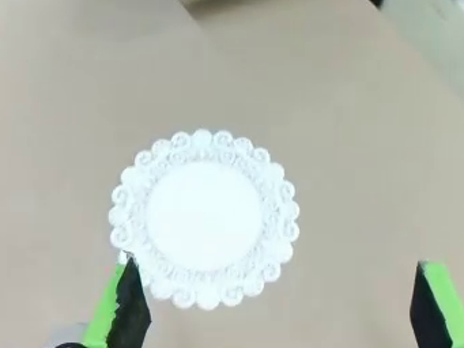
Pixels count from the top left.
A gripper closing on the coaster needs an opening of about 10 cm.
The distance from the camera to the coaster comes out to 25 cm.
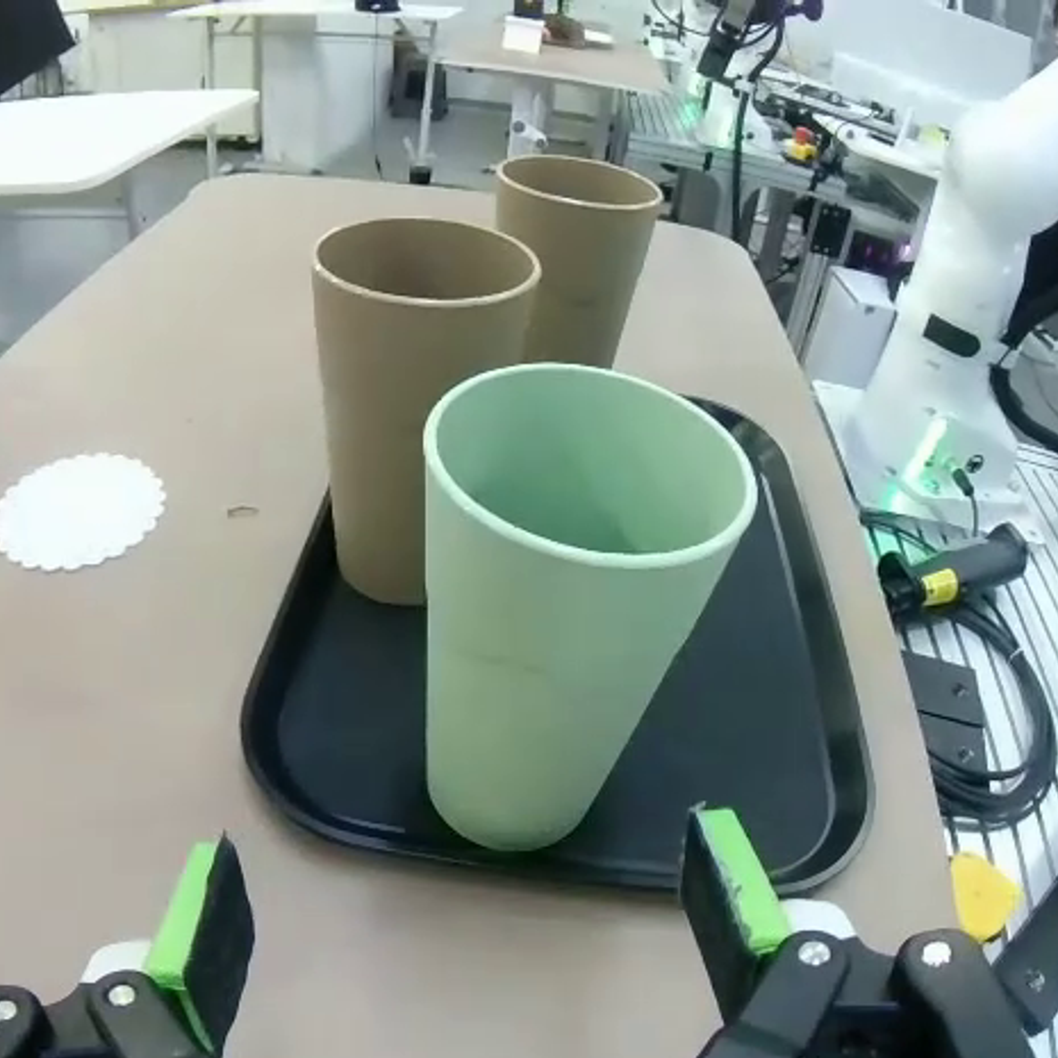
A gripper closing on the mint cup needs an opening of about 7 cm.
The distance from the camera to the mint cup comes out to 19 cm.
